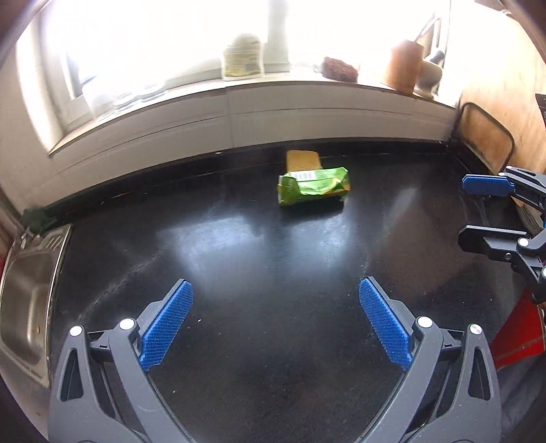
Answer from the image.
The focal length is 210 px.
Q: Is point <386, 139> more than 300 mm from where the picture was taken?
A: yes
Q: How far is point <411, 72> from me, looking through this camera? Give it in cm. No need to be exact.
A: ~30 cm
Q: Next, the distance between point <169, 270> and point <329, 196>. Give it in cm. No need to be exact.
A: ~28 cm
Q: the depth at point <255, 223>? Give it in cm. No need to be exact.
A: ~33 cm
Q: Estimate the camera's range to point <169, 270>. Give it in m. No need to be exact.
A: ~0.28 m
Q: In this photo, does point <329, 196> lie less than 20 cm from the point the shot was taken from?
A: no
